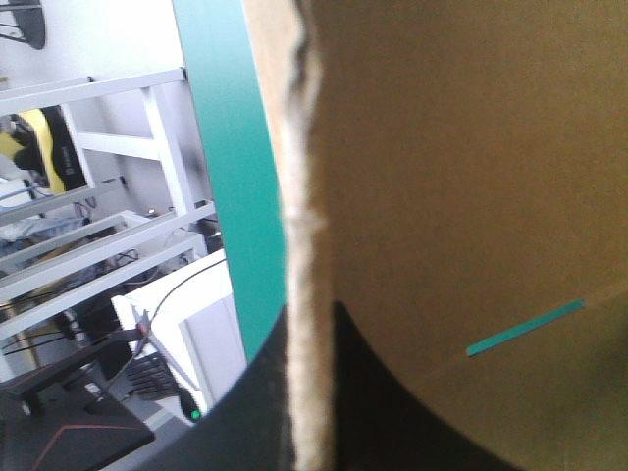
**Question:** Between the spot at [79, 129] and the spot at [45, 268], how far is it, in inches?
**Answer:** 50.6

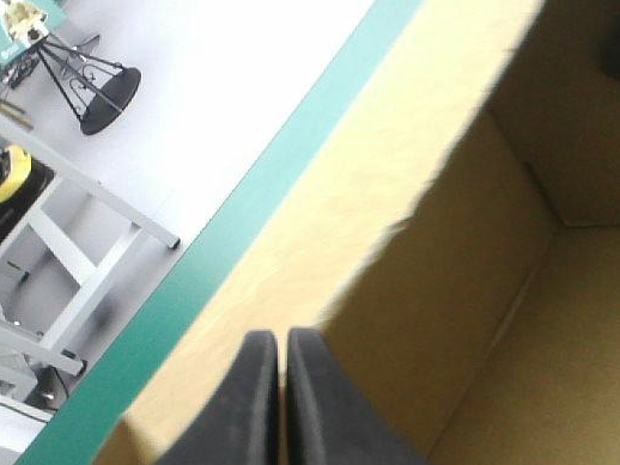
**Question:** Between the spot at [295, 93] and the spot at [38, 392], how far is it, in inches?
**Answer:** 55.3

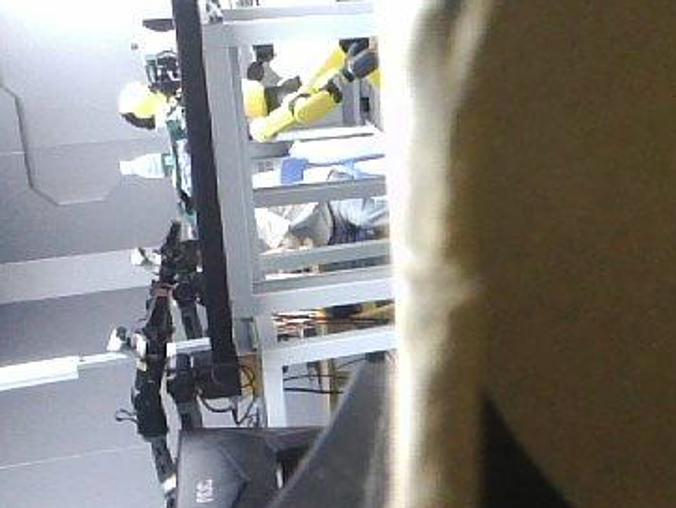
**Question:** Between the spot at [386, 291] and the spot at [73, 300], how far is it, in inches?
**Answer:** 134.5

